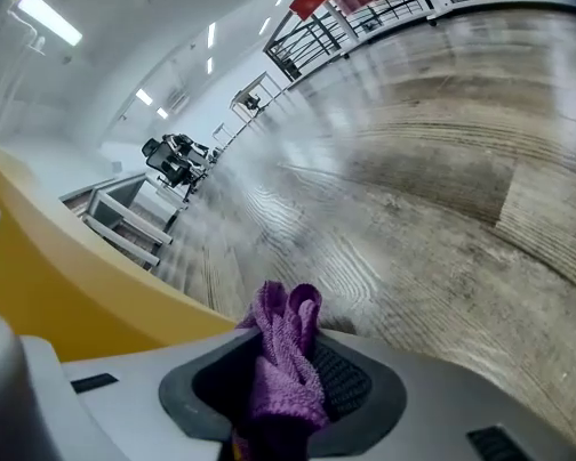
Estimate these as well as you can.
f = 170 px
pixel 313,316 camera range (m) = 0.095
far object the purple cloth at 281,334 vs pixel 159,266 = pixel 159,266
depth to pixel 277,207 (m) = 0.303
